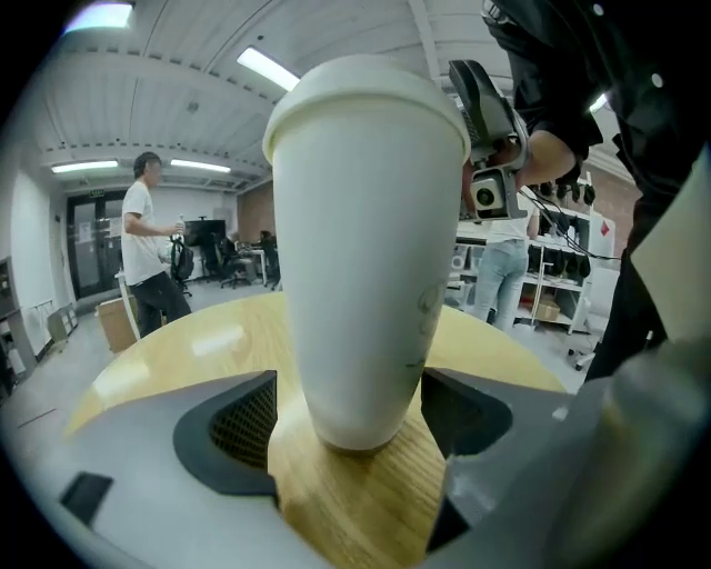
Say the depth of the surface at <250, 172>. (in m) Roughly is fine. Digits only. 3.4
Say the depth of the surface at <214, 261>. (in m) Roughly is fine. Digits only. 4.0
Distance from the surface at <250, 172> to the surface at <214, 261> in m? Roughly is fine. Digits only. 2.6
